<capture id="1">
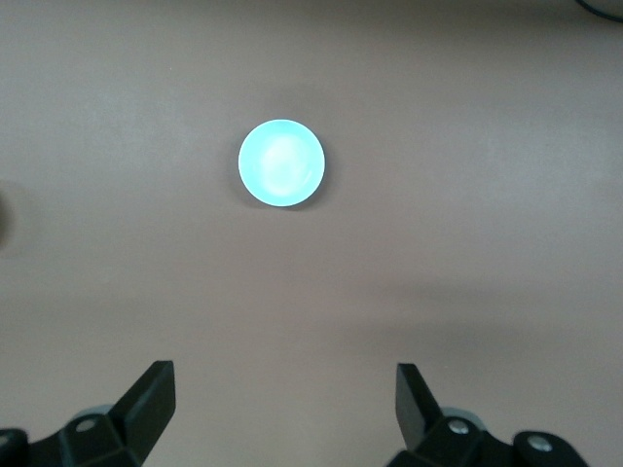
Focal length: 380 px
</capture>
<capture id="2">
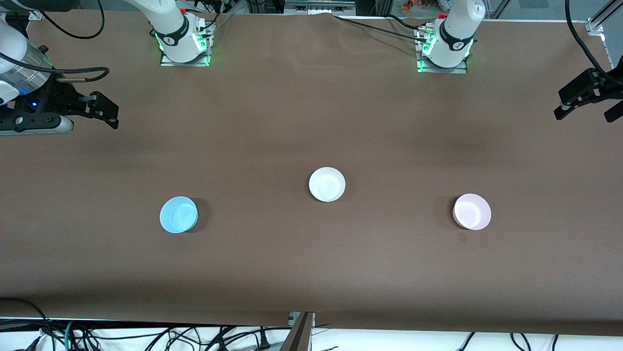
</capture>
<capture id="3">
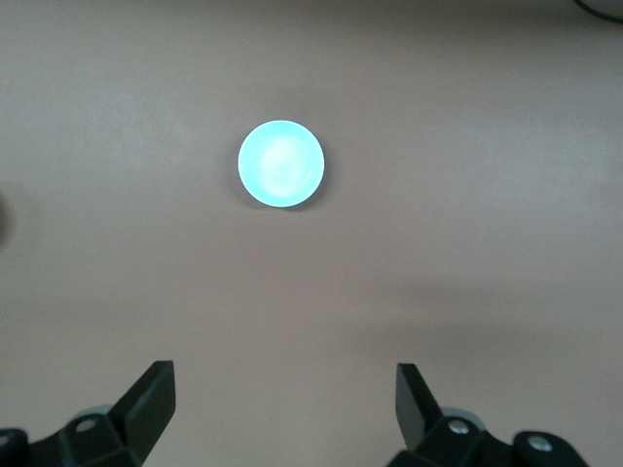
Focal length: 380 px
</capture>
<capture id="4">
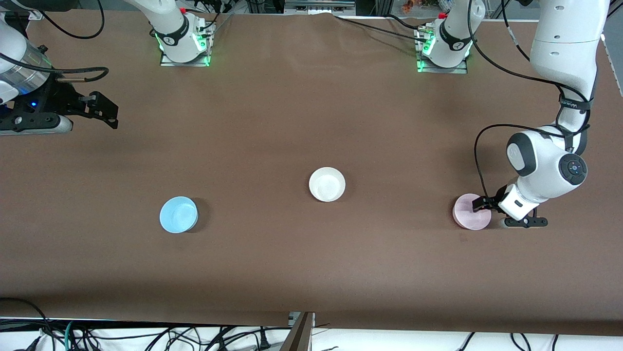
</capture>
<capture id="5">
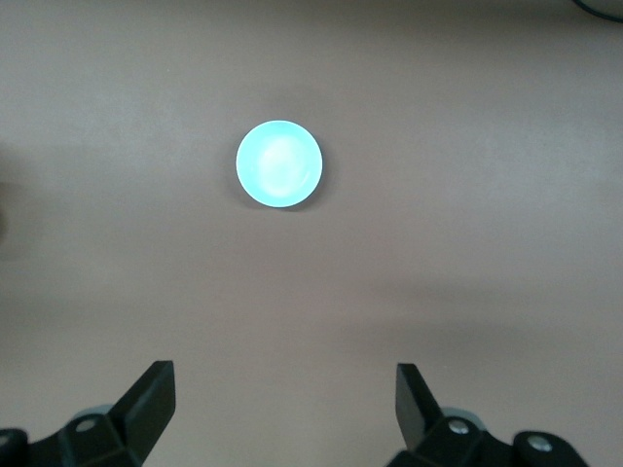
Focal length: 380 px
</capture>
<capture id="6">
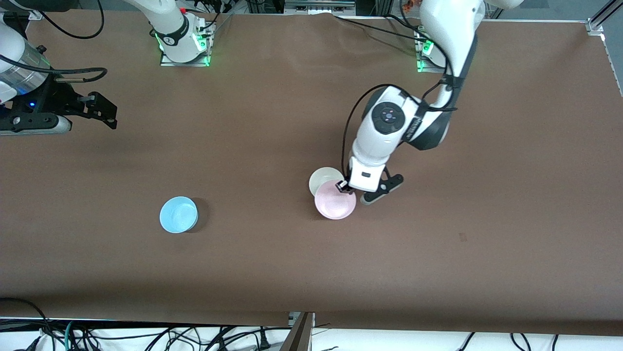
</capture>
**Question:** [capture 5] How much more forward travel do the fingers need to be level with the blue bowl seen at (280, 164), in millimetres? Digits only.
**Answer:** 418

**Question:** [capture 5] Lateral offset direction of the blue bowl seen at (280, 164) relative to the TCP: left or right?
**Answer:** left

